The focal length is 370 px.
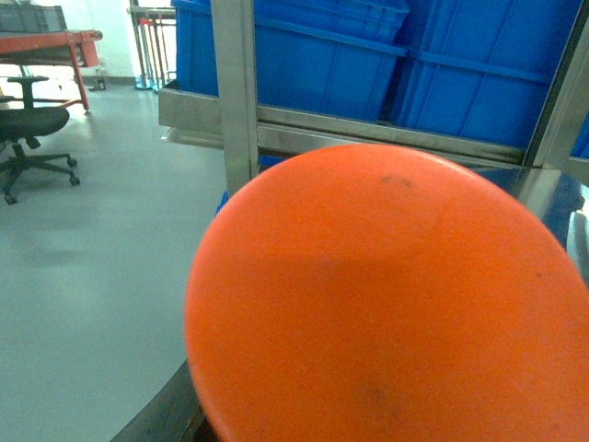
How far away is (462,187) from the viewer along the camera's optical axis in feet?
0.256

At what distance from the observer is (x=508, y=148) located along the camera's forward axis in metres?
0.795

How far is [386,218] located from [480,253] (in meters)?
0.019

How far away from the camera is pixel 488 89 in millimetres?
756

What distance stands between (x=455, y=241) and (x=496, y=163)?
82.0cm

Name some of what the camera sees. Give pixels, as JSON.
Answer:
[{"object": "orange disc", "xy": [386, 304]}]

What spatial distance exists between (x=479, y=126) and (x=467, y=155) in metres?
0.068

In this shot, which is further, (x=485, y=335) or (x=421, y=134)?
(x=421, y=134)

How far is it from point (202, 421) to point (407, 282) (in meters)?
0.044

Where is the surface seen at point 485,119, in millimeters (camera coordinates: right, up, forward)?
(395, 235, 791)

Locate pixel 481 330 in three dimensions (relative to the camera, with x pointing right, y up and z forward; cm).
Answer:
(3.1, -1.7, 6.3)

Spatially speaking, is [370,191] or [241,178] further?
[241,178]

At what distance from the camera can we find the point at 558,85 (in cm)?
68.6

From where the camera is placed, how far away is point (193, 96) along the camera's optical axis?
705 millimetres

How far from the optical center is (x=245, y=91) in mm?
657

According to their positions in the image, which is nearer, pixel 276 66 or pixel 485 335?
pixel 485 335

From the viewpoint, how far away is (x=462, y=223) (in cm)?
7.3

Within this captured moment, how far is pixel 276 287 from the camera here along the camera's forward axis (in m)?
0.067
